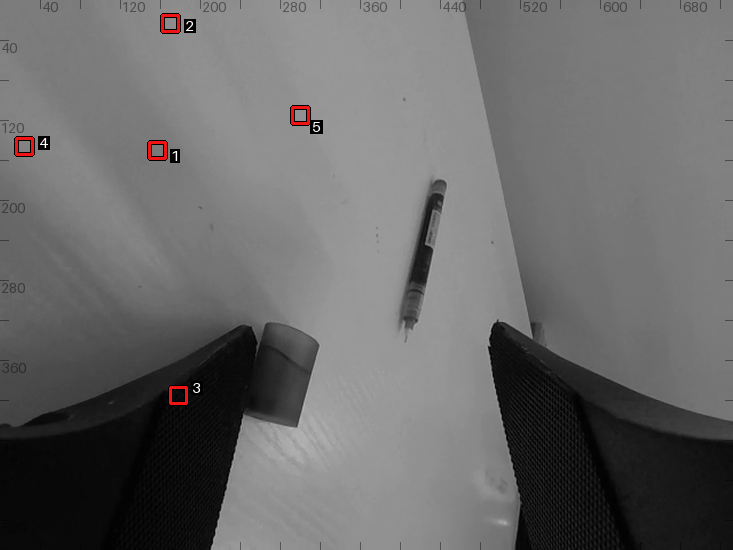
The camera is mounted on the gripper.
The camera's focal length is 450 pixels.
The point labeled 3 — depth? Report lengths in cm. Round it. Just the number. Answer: 9
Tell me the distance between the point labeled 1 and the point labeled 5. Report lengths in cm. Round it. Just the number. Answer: 7
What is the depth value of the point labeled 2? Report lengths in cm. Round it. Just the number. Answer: 13
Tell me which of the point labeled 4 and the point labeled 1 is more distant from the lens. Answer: point labeled 1
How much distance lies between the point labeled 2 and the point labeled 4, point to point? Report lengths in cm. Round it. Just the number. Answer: 6
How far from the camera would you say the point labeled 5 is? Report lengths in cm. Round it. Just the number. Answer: 18
